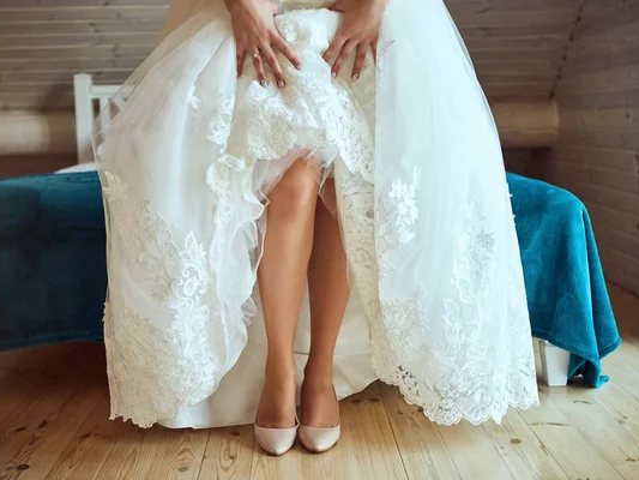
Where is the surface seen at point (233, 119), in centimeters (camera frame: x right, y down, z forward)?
(-14, -19, 109)

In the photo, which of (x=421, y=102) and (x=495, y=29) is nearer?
(x=421, y=102)

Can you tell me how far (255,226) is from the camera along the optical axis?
112 centimetres

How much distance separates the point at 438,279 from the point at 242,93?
436 mm

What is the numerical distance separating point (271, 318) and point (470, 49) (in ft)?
5.75

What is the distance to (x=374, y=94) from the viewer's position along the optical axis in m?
1.13

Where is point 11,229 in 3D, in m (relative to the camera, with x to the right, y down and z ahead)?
(-0.64, -0.02, 1.40)

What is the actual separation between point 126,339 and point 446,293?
52 cm

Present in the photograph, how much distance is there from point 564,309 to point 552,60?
1.54 metres

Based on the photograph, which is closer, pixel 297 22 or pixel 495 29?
pixel 297 22

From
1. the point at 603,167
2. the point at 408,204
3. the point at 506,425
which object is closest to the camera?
the point at 408,204

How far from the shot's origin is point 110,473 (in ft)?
3.66

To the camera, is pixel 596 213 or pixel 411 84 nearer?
pixel 411 84

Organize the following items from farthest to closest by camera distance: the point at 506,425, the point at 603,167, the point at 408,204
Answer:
the point at 603,167, the point at 506,425, the point at 408,204

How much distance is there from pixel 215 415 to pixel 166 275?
14.1 inches

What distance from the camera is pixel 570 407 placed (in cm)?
135

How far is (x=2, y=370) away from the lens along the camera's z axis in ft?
5.36

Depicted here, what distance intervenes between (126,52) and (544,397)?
1966 millimetres

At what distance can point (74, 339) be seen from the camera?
145 centimetres

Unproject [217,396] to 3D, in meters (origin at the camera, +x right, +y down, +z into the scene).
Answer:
(-0.19, 0.30, 1.28)

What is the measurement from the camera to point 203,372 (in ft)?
3.62

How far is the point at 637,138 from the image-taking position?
2111 mm

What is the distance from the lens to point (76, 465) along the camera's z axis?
115cm
